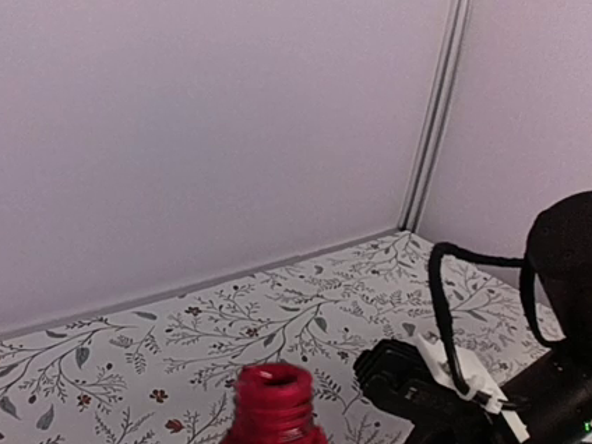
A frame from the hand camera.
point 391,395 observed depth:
0.197 m.
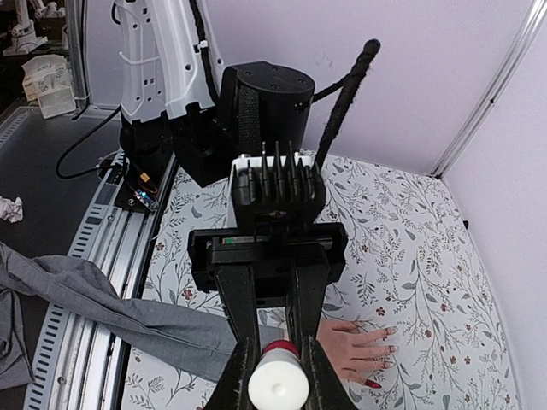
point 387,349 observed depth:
0.381 m.
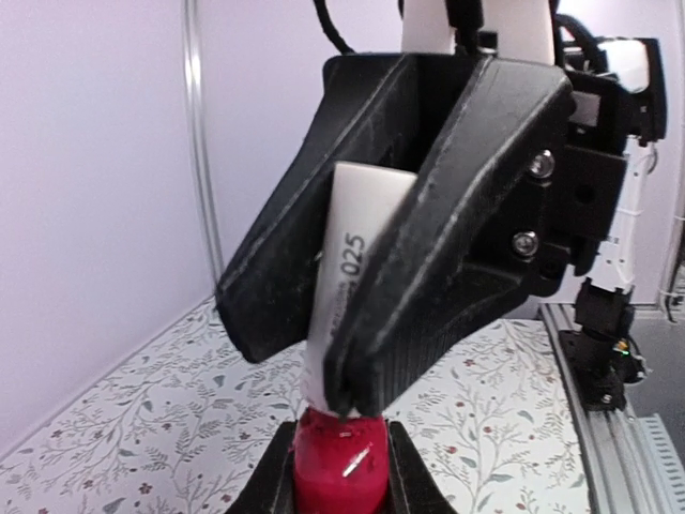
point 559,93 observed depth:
0.062 m.
